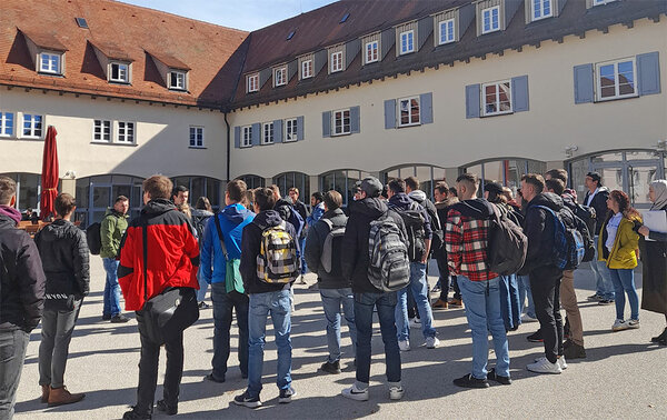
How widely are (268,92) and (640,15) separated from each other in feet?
53.4

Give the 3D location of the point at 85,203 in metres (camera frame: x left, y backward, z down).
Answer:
(11.47, -22.11, -0.28)

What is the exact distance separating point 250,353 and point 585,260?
3975 mm

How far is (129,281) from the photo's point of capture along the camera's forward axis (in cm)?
381

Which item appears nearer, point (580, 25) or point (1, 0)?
point (580, 25)

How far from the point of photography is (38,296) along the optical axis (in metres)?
3.22

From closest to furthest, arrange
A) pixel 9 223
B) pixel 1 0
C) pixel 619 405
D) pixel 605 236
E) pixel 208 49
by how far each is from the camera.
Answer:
pixel 9 223 < pixel 619 405 < pixel 605 236 < pixel 1 0 < pixel 208 49

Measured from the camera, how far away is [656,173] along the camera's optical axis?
1365cm

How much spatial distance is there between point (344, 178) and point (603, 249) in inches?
597

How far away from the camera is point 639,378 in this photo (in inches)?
182

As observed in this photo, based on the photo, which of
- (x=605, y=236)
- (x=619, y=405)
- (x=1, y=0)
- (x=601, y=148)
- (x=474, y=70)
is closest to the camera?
(x=619, y=405)

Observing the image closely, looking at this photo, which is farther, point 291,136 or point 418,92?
point 291,136

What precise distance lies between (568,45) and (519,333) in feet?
39.5

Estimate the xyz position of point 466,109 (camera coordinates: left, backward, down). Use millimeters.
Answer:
(-4743, -17094, -3592)

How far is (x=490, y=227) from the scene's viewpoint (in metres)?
4.52

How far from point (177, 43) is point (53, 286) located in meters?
25.6

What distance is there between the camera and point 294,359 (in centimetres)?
547

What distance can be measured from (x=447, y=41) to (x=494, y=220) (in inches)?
606

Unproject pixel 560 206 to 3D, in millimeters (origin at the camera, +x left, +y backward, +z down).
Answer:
(-2347, -4941, -40)

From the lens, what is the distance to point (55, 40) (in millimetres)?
21891

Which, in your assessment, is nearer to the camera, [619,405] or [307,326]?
[619,405]

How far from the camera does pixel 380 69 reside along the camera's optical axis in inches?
776

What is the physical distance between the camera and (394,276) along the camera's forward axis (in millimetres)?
4137
